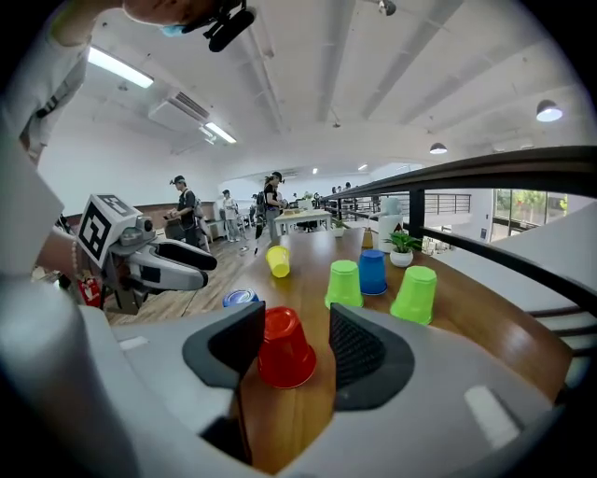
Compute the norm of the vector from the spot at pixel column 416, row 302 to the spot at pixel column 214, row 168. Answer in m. ~5.71 m
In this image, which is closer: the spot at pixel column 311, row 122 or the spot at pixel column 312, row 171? The spot at pixel column 311, row 122 is the nearer one.
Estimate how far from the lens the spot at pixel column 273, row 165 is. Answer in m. Its depth is about 4.20 m.
